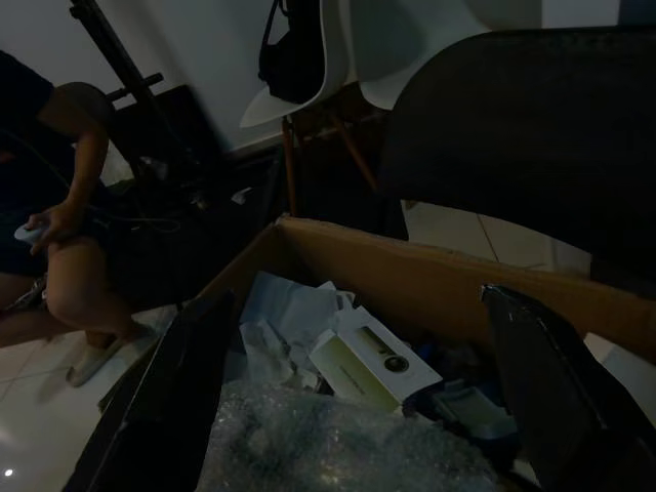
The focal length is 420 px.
the person at (62, 205) depth from viewpoint:
1036mm.
the white carton at (374, 361) depth from viewpoint:
439mm.
the spot at (306, 476) depth from viewpoint:
283mm.
the spot at (352, 310) depth from viewpoint:
513mm.
the spot at (92, 171) depth from viewpoint:
1095mm.
the spot at (416, 375) depth from viewpoint:
413mm.
distance from camera to the spot at (23, 218):
1121mm.
the spot at (95, 362) distance from viewpoint:
1341mm.
